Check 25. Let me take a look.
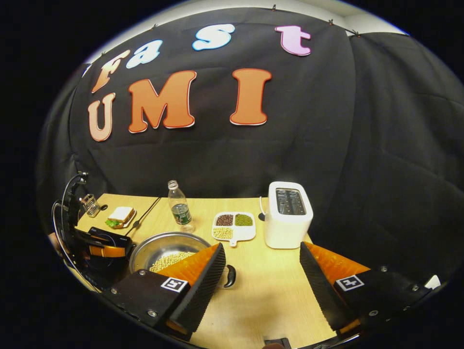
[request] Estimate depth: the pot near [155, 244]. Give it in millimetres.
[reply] around 392 millimeters
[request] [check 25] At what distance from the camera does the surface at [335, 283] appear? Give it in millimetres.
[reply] around 53 millimeters
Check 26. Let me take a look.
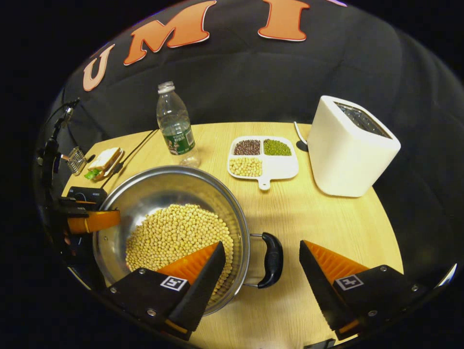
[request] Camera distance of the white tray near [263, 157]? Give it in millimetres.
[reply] around 363 millimeters
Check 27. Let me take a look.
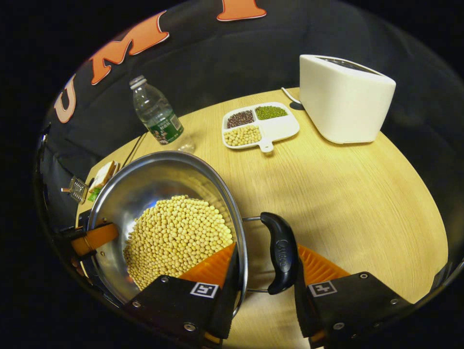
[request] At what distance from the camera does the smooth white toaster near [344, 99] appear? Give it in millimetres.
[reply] around 150 millimeters
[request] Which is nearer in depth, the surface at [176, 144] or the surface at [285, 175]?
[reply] the surface at [285, 175]
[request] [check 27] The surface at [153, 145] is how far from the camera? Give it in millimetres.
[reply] around 482 millimeters
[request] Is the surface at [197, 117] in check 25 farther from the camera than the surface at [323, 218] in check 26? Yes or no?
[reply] yes
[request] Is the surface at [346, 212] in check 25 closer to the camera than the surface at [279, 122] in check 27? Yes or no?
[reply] no
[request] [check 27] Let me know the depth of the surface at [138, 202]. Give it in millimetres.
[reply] around 241 millimeters
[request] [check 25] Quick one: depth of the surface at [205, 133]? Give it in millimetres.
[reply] around 714 millimeters
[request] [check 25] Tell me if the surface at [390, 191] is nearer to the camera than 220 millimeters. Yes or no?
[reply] no
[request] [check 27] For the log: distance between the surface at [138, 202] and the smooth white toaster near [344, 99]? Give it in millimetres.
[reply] around 380 millimeters
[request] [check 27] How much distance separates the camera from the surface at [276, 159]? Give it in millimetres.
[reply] around 264 millimeters
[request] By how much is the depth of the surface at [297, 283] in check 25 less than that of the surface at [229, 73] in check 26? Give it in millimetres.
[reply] 159 millimeters
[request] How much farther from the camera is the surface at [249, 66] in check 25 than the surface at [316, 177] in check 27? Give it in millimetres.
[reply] 330 millimeters
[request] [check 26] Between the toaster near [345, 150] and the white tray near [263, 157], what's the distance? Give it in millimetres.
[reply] around 201 millimeters
